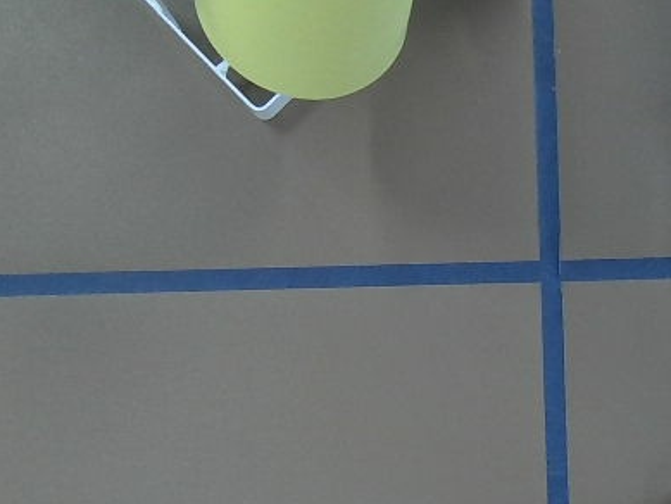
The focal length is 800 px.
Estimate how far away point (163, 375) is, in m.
0.362
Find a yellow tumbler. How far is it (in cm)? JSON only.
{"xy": [307, 19], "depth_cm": 24.4}
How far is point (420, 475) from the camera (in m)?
0.365
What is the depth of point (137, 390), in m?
0.361
